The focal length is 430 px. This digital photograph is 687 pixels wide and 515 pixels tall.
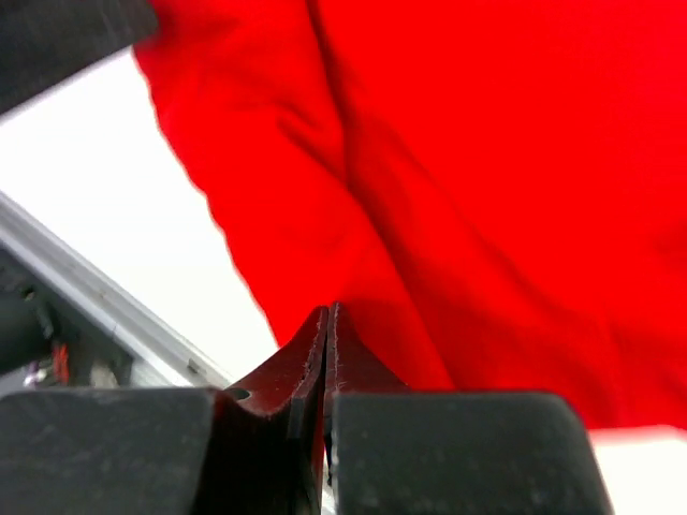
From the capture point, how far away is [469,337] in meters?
0.17

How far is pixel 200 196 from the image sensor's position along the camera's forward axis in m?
0.23

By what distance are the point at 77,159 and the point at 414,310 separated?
245mm

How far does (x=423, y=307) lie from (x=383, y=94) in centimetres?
8.4

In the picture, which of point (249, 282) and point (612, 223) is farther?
point (249, 282)

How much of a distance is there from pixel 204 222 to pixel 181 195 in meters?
0.02

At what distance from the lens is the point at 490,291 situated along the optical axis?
0.16m

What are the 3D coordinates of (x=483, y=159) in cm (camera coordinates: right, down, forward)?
(4.9, -3.6, 15.1)

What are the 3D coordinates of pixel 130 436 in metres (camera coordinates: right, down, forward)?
(-0.016, 0.013, 0.032)

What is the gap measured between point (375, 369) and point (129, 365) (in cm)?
28.4

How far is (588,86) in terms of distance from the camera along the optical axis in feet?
0.44

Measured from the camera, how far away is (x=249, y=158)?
160mm

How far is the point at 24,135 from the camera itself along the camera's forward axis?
293mm

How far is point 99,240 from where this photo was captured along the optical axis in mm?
286

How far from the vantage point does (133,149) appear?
24.7 cm

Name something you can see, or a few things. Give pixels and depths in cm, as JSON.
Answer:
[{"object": "red cloth", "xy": [483, 193], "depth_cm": 15.3}]

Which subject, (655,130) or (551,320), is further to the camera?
(551,320)

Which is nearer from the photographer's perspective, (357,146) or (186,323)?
(357,146)
